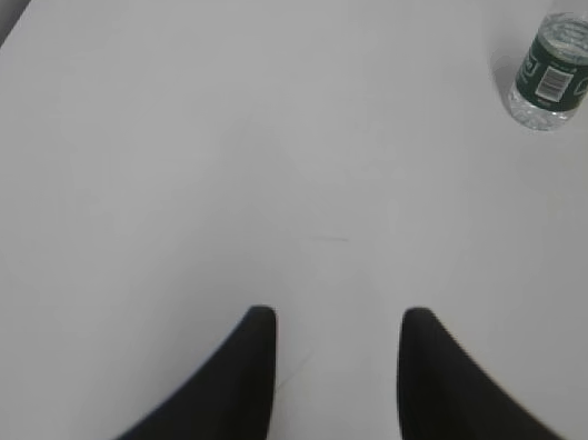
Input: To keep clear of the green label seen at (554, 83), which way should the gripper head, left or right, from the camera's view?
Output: left
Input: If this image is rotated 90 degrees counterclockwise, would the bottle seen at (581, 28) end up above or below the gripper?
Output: above
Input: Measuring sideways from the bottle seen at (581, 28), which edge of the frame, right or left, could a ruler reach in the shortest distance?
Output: right
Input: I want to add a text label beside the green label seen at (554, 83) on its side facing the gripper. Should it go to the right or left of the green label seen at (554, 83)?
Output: left
